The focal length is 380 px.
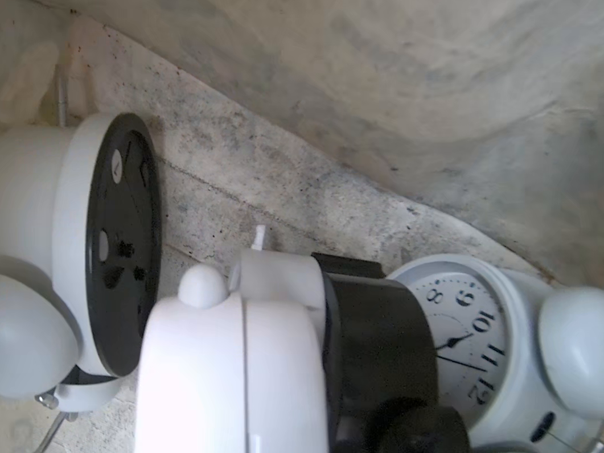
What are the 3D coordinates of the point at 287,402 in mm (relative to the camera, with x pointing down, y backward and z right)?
(34, -75, -3)

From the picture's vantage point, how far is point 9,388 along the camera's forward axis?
0.381 feet

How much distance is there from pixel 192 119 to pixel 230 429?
0.639 feet

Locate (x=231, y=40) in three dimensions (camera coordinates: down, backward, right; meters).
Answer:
(-0.065, -0.152, -0.028)

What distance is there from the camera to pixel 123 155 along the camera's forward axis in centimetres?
16.5

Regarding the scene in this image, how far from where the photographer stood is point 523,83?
0.130 meters

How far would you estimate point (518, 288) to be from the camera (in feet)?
0.628

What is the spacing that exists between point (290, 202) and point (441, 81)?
143 mm

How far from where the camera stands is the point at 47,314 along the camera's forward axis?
0.384ft

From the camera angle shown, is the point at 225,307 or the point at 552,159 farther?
the point at 552,159

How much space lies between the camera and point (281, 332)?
8.4 cm

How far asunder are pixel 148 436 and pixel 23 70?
6.48 inches

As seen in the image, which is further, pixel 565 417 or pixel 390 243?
pixel 390 243

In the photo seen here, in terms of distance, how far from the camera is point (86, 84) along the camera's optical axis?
218 millimetres

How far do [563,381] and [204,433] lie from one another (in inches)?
5.96

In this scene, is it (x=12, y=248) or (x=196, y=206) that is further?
(x=196, y=206)

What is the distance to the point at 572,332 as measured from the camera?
16.3 cm

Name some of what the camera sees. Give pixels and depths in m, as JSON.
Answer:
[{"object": "white twin-bell alarm clock", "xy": [475, 331], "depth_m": 0.199}]
